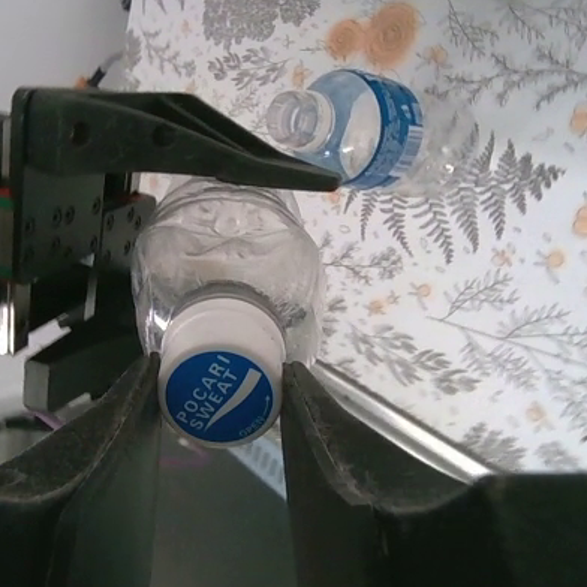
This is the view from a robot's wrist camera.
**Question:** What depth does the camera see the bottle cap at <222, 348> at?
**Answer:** 13.0 cm

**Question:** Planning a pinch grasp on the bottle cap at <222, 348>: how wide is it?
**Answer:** 2.7 cm

